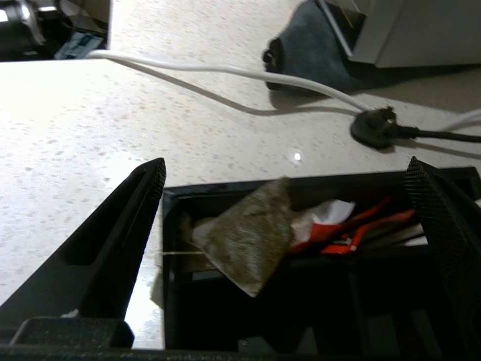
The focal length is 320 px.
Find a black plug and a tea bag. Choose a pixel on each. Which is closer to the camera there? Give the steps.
Black plug: pixel (374, 127), depth ≈ 27.8 cm
Tea bag: pixel (245, 244), depth ≈ 12.9 cm
Depths: 12.9 < 27.8
Closer to the camera: tea bag
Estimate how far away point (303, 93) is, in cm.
31.5
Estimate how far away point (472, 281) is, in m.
0.082
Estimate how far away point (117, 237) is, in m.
0.083
